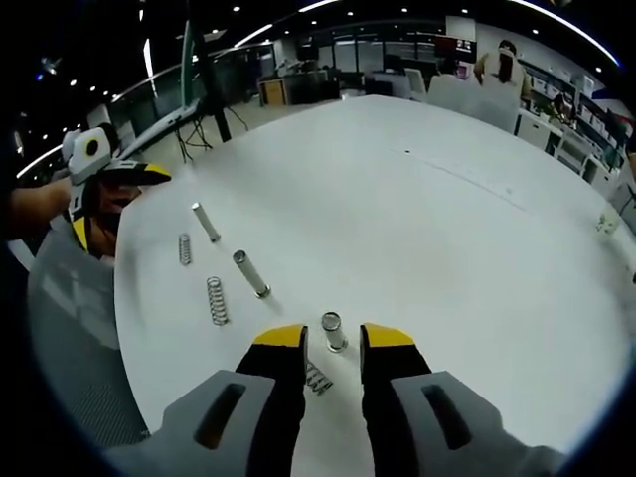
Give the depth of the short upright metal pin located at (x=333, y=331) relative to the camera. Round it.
Approximately 5 inches
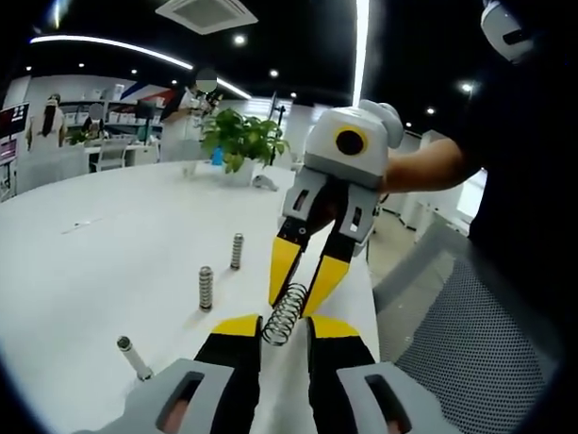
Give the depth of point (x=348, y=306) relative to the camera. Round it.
Approximately 10 inches
